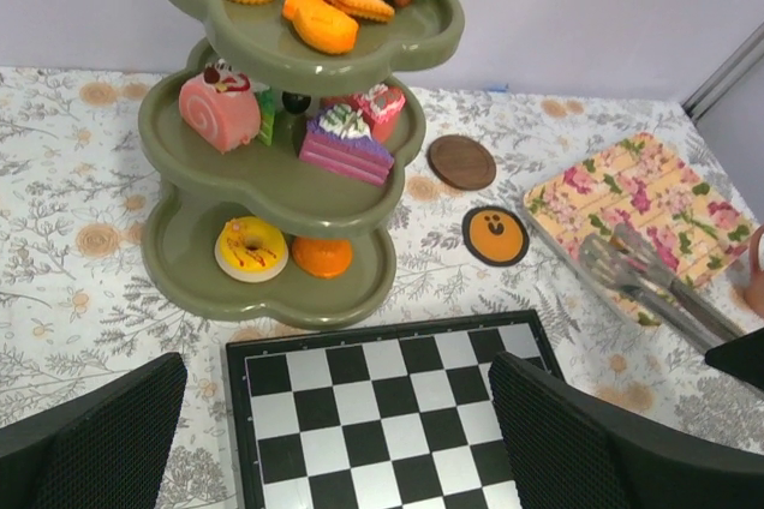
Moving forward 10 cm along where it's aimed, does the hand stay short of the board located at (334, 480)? no
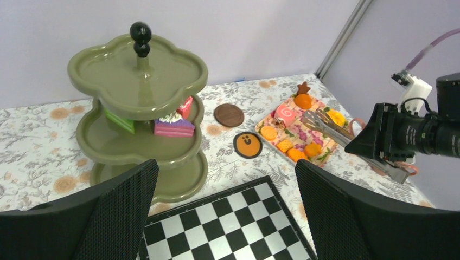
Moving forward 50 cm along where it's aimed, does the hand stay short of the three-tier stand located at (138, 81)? no
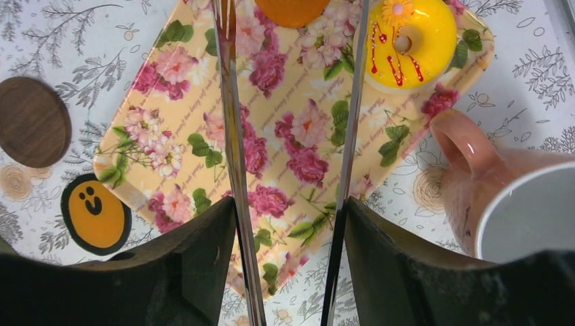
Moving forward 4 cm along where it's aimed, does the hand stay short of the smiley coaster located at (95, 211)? yes
